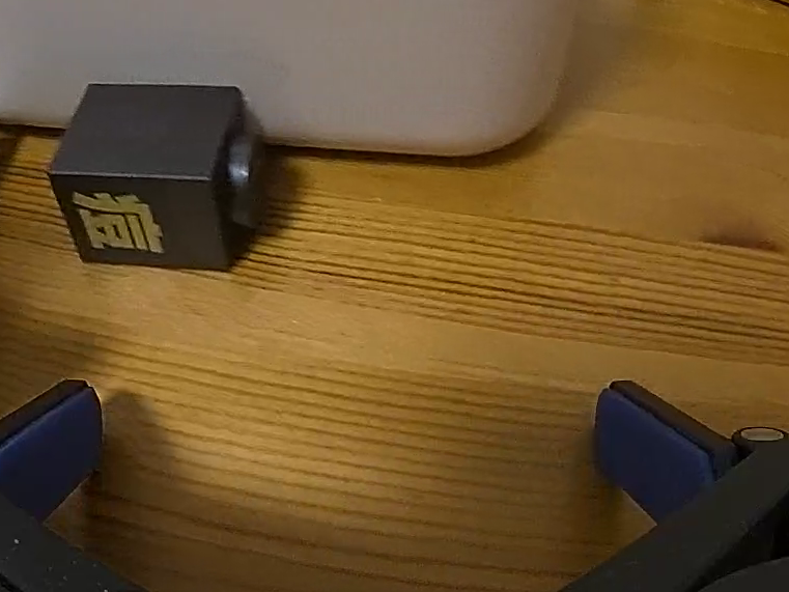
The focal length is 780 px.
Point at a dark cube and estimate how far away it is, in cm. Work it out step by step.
Pixel: (160, 176)
Edges: (49, 173), (260, 179)
Apparent size = sqrt((260 - 49)^2 + (179 - 173)^2) = 211 px
True size: about 4.8 cm
Distance = focal length * true size / apparent size = 780 * 4.8 / 211 = 17.7 cm
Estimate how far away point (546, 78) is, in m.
0.190
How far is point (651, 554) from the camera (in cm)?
6.6
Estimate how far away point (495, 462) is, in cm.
15.1
